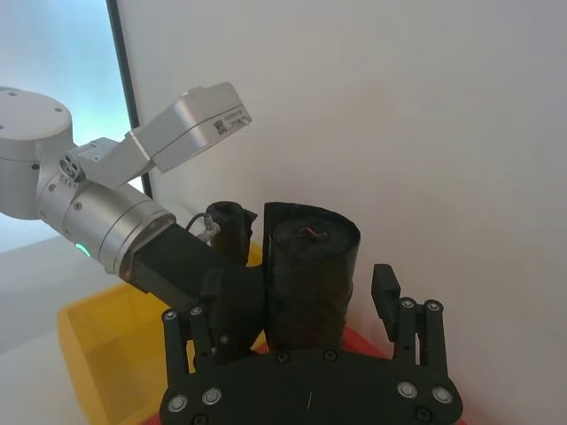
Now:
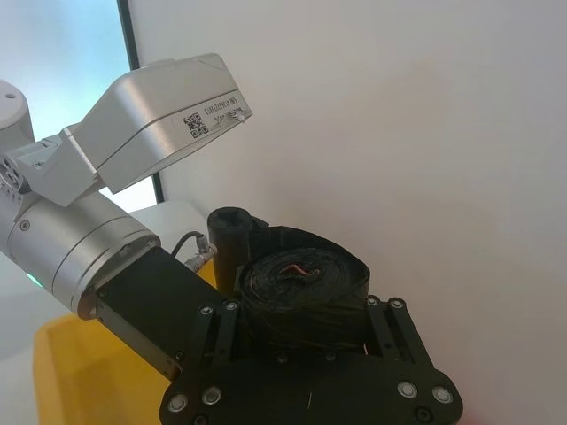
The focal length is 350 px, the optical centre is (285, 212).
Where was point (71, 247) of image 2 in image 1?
[113, 222]
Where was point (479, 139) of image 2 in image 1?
[418, 138]
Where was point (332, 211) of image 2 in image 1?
[311, 202]
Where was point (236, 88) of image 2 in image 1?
[241, 104]
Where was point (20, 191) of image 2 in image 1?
[76, 180]
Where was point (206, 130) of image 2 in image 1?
[226, 130]
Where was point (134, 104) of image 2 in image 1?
[184, 114]
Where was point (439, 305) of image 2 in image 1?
[398, 272]
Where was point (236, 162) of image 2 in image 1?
[226, 165]
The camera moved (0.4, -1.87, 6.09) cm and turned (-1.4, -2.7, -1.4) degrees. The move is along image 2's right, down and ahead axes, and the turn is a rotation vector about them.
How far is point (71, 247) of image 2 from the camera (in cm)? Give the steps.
Same point in image 1: (113, 222)
Lens distortion: small
Without the rotation = (113, 222) rotated by (1.4, 2.7, 1.4) degrees = (133, 209)
Disparity in x = 133 - 71 = 62 px
Pixels from centre = 133 - 285 = -152 px
Depth = (focal length * move right - pixels from centre * move ahead) / disparity = (350 * 0.4 - (-152) * 6.09) / 62 = (140 - (-925.68)) / 62 = 1065.68 / 62 = 17.2 cm
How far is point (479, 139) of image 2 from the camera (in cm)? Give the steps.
Same point in image 1: (418, 138)
Lens distortion: small
Without the rotation = (418, 138) rotated by (1.4, 2.7, 1.4) degrees = (440, 131)
Disparity in x = 440 - 479 = -39 px
Pixels from centre = 440 - 285 = 155 px
Depth = (focal length * move right - pixels from centre * move ahead) / disparity = (350 * 0.4 - 155 * 6.09) / (-39) = (140 - 943.95) / (-39) = -803.95 / (-39) = 20.6 cm
